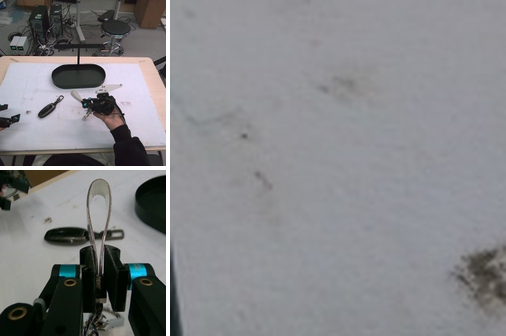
Along the camera's viewing axis, point [379, 248] is 0.169 m out.
When point [177, 65] and point [388, 292] are compared by camera distance, the farther is point [177, 65].
Point [462, 33] and point [388, 292] sit about 0.101 m from each other.
Point [462, 33] has a depth from the camera of 0.226 m.
Point [469, 158] is at a depth of 0.190 m.
The scene depth at point [293, 235] is 0.170 m.
